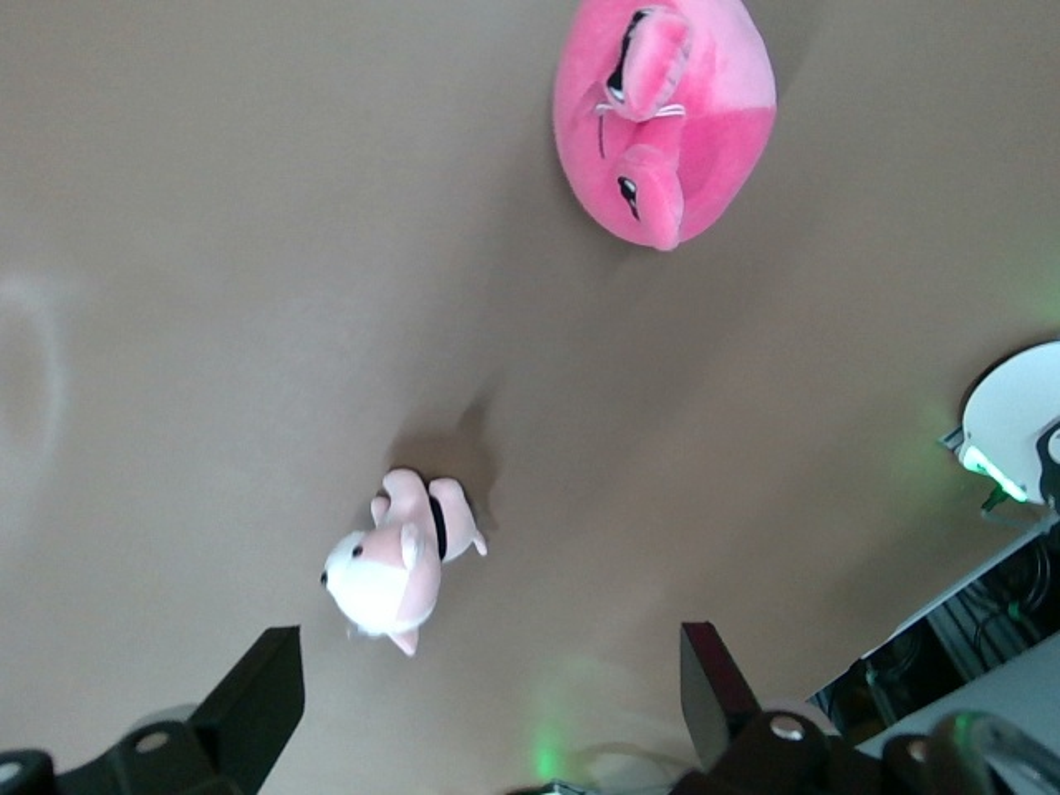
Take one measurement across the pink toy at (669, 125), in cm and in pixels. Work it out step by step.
Physical size ≈ 14.8 cm
Edges: (554, 125), (770, 125)
Size in the image = 770 − 554 = 216 px
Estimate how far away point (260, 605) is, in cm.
85.8
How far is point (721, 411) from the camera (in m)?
0.682
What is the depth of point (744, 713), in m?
0.113
